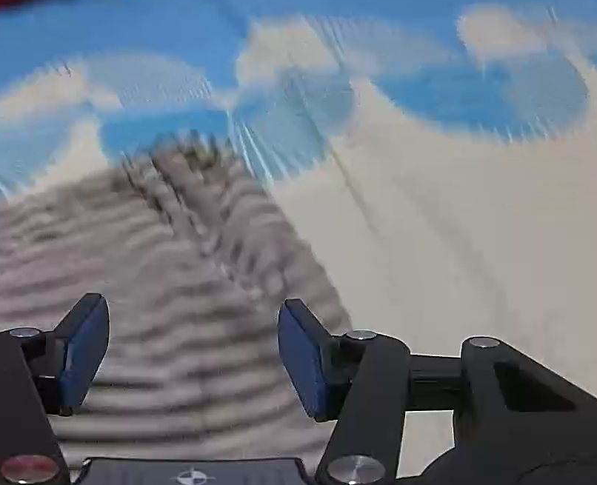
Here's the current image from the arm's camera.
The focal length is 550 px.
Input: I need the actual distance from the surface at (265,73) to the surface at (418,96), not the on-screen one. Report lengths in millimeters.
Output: 171
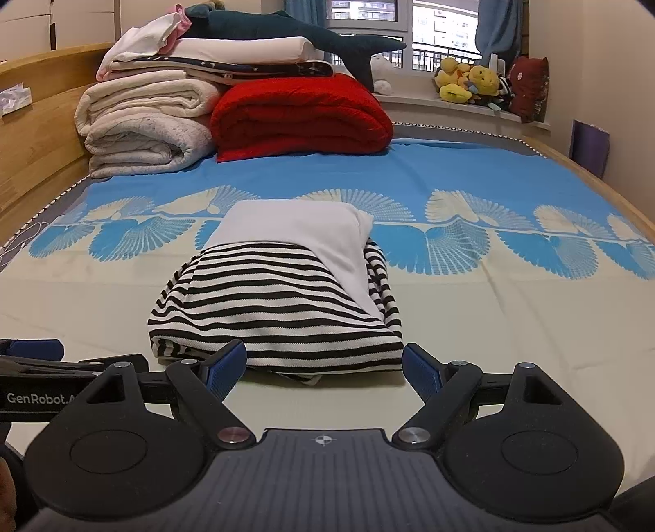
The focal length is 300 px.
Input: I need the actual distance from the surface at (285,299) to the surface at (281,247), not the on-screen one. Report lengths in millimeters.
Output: 80
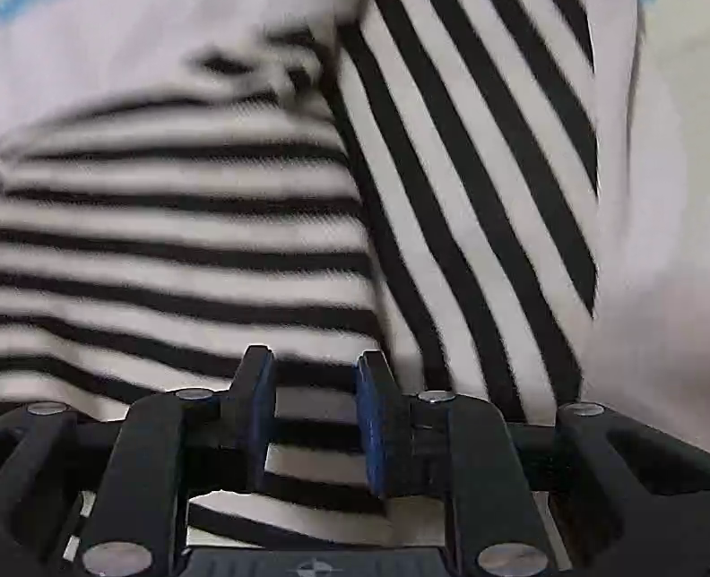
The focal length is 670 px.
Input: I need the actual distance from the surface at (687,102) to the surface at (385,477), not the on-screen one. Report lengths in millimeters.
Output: 150
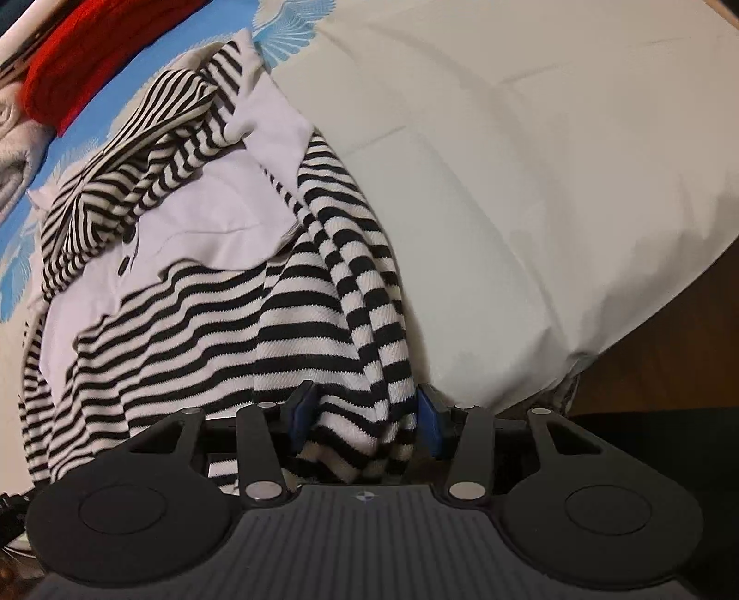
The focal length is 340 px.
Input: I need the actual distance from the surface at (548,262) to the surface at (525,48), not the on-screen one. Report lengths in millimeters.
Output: 229
